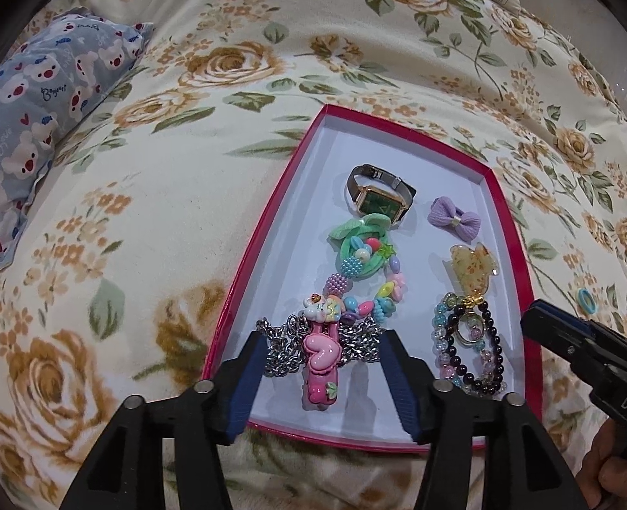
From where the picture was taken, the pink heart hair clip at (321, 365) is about 4.8 inches away.
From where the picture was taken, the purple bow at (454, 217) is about 8.0 inches away.
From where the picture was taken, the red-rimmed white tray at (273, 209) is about 6.5 inches away.
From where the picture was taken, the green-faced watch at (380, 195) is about 7.3 inches away.
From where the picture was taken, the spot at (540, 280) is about 7.8 inches away.
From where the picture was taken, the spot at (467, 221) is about 7.9 inches away.
